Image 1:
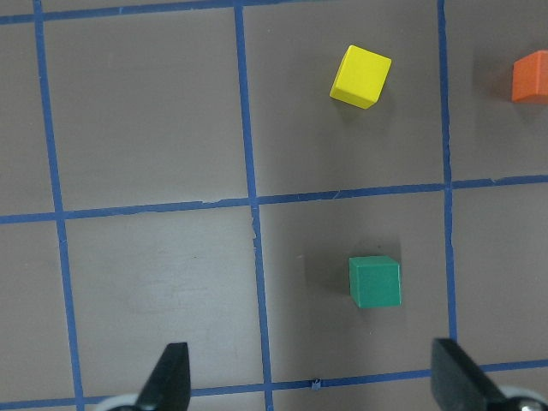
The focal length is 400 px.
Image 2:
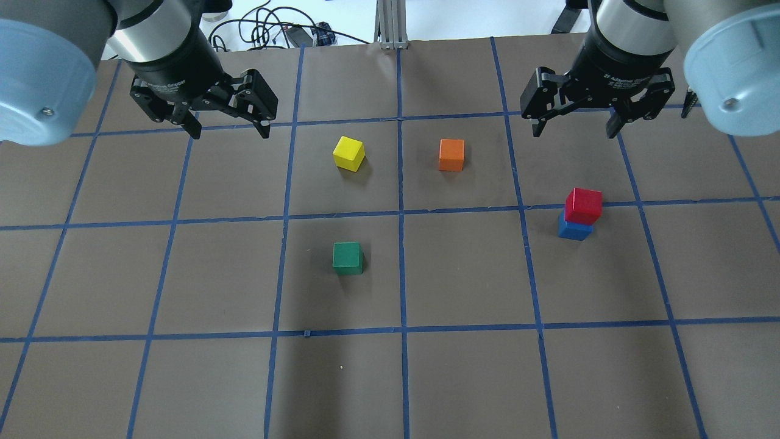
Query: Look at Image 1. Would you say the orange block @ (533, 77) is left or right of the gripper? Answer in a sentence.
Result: The orange block @ (533, 77) lies to the gripper's right.
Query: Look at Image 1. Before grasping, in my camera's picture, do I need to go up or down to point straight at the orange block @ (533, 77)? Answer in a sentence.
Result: To point right at the orange block @ (533, 77), the image-frame shift for the gripper is up.
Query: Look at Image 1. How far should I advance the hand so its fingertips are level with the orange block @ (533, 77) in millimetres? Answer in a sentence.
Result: Counting only the direction the gripper points, the orange block @ (533, 77) is ahead of the jaw tips by 303 mm.
